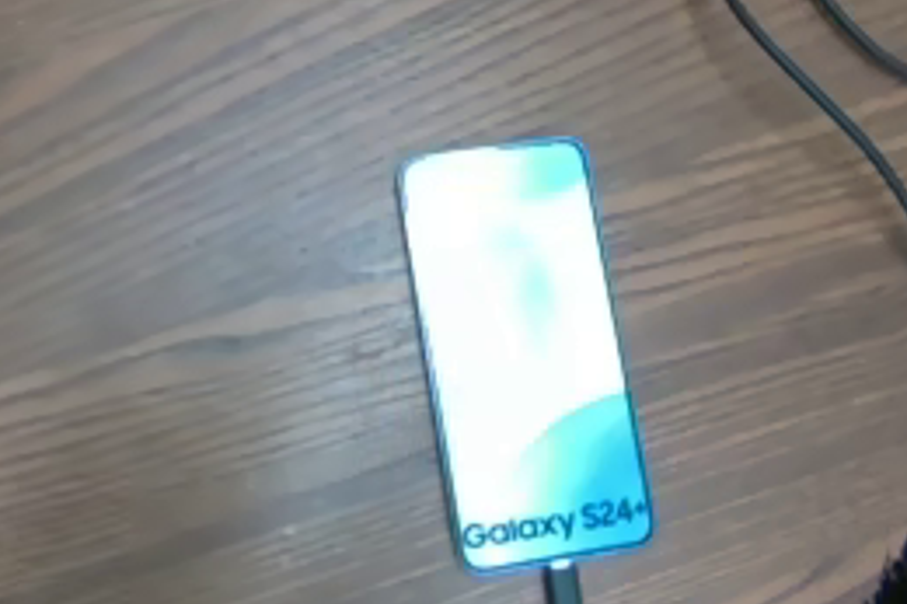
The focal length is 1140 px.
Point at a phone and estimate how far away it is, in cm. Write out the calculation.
Position in the image: (521, 354)
Edges: (490, 147), (559, 556)
Size in the image = sqrt((559 - 490)**2 + (556 - 147)**2) = 415 px
True size ~ 15.7 cm
Depth = focal length * true size / size in the image = 1140 * 15.7 / 415 = 43.1 cm
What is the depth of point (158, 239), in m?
0.438
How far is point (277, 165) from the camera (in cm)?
44.7
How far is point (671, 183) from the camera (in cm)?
46.0
